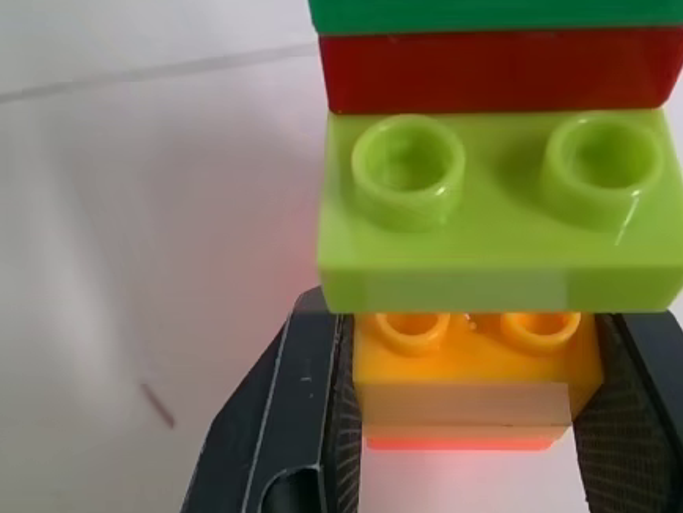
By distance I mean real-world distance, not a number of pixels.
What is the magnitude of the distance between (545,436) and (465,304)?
43 mm

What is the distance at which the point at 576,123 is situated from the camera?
6.1cm

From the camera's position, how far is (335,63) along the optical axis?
6.3cm

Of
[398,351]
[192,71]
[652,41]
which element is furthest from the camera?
[192,71]

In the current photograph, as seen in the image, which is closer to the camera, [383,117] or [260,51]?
[383,117]

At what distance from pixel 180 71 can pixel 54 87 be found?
0.107 feet

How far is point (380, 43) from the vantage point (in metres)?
0.061

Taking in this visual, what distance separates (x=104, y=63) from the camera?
17.2 centimetres

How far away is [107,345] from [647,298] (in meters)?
0.102

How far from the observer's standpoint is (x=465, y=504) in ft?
0.327

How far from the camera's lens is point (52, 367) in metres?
0.124

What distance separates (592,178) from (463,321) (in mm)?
27

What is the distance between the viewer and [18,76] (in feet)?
0.534

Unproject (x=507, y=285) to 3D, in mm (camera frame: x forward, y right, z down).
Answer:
(63, 17, 3)

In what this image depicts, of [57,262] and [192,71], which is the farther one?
[192,71]

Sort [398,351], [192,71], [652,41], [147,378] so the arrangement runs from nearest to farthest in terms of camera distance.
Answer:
[652,41] < [398,351] < [147,378] < [192,71]

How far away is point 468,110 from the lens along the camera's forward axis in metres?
0.067

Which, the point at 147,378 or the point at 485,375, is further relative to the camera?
the point at 147,378

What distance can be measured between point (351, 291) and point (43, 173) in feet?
0.364

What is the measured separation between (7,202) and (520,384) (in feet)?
0.393

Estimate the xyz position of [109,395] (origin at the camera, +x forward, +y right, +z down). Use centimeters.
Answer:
(12.1, -4.4, 2.7)

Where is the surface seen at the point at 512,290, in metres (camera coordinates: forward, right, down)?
(0.063, 0.018, 0.003)

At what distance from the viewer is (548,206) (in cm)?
6.2
